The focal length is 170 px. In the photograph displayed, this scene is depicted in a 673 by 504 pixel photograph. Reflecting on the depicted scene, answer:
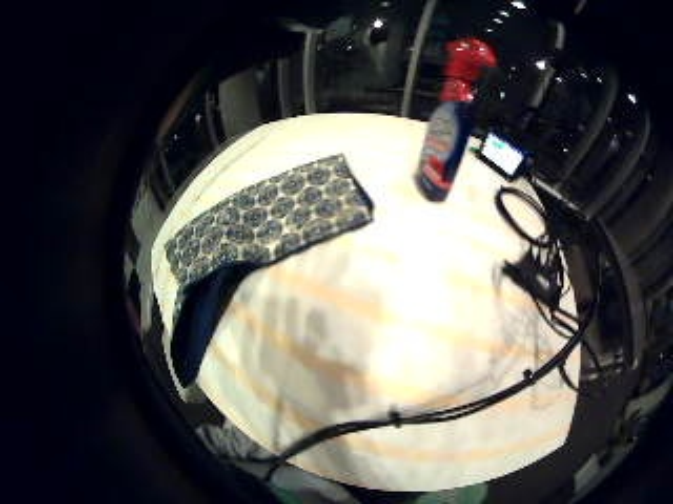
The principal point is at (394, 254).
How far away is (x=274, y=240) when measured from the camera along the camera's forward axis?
7.05 inches

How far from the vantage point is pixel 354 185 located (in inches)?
9.05

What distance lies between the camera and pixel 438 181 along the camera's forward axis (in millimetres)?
218

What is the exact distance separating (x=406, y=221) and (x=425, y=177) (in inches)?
3.10

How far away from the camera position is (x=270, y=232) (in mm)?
183

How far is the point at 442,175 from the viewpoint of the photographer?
207mm

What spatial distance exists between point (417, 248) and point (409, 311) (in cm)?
7.5

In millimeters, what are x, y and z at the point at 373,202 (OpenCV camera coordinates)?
(-28, -69, 223)

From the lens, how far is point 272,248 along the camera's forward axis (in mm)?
174

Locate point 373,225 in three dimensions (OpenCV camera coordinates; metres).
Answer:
(-0.027, -0.036, 0.216)

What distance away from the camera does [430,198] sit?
0.247m

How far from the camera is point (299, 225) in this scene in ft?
0.630

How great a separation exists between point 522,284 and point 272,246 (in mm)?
330

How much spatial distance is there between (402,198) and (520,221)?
22.1cm

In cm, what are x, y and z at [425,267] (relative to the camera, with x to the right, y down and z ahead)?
(3.5, 1.5, 19.3)

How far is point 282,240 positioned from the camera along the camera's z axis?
0.181 metres
